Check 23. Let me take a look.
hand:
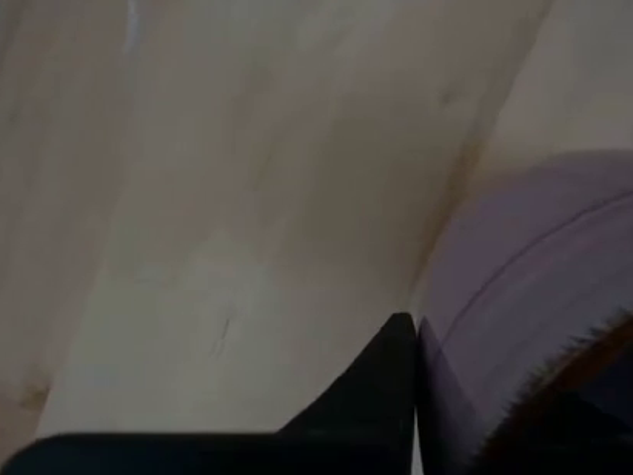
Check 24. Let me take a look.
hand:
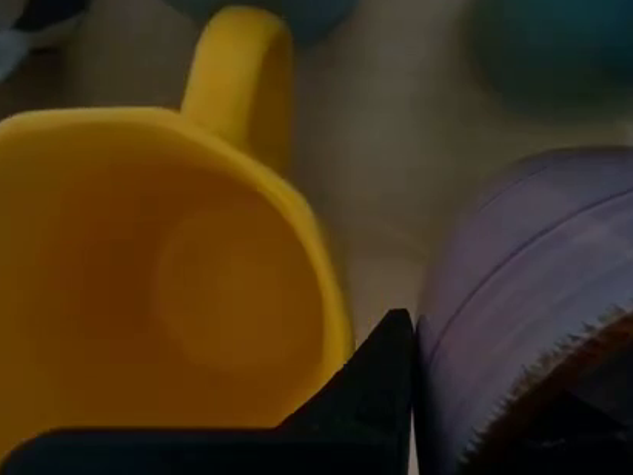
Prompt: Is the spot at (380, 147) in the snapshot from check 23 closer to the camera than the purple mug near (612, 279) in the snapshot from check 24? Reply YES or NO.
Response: NO

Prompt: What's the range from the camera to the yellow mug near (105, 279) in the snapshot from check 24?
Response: ~16.0 cm

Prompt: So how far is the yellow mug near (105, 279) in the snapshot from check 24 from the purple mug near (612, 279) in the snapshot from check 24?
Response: ~14.3 cm

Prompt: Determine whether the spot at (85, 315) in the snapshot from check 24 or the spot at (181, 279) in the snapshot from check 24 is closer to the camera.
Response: the spot at (85, 315) in the snapshot from check 24

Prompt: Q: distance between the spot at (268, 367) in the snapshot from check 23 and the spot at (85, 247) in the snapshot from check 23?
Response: ~6.5 cm

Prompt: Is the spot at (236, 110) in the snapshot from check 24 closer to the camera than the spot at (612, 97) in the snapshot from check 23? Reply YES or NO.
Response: YES

